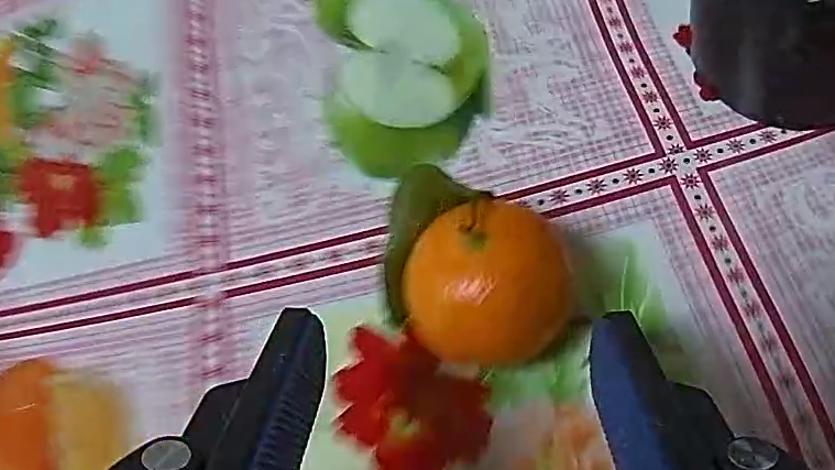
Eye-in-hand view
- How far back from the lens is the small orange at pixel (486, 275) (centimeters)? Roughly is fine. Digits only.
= 12
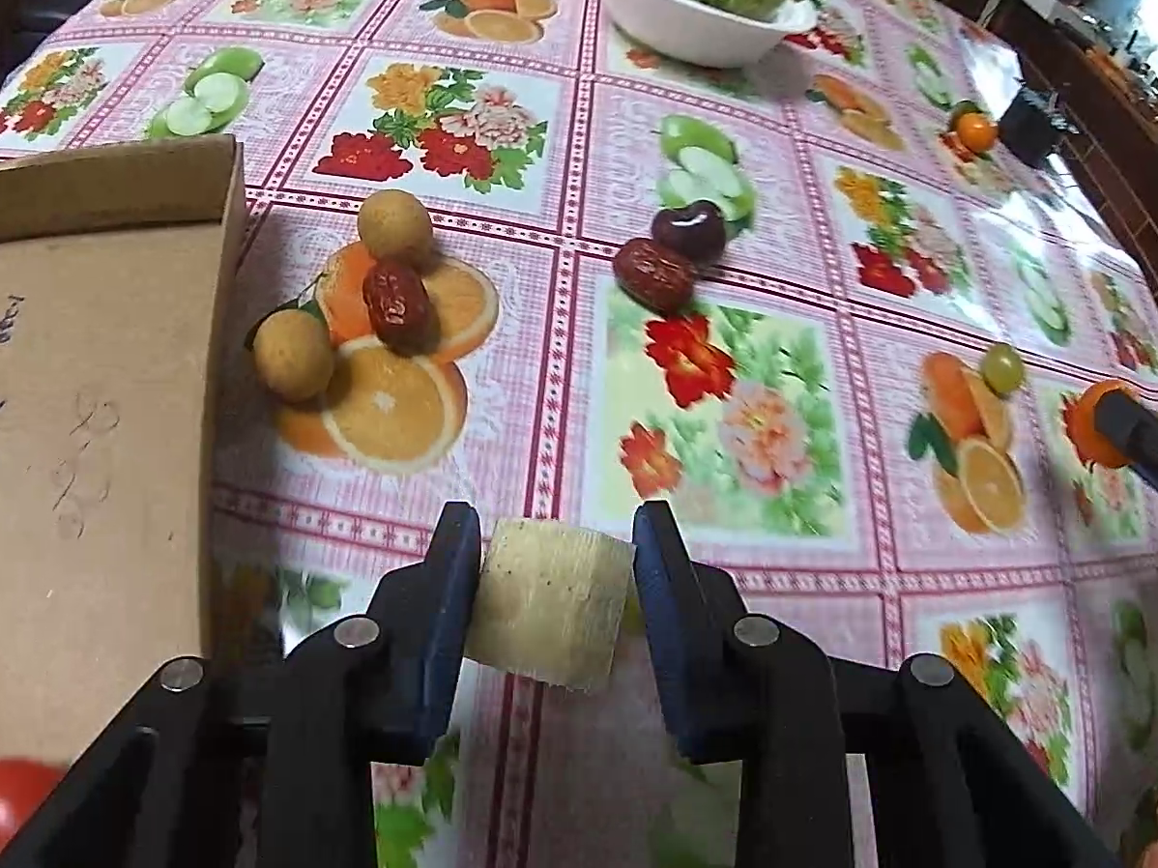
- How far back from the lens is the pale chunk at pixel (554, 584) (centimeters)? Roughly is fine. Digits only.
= 10
